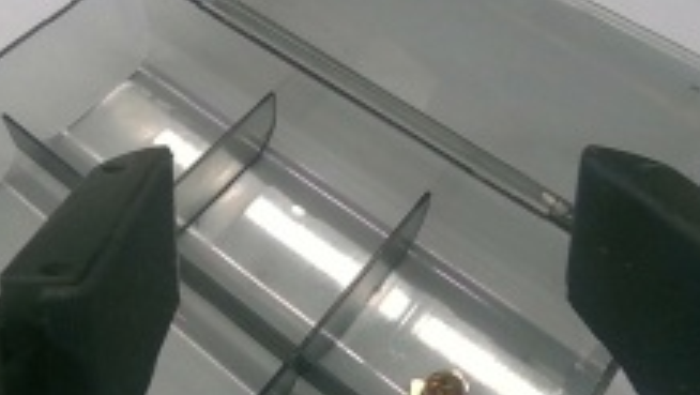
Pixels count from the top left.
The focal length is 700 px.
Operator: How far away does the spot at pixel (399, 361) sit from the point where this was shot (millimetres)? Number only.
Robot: 198
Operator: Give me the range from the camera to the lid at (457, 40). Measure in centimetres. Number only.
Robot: 26.4
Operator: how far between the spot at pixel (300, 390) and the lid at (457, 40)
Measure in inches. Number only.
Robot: 5.7
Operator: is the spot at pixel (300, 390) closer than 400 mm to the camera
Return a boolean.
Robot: true
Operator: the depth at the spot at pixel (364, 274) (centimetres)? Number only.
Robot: 18.7
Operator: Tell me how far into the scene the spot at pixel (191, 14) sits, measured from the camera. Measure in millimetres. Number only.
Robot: 215
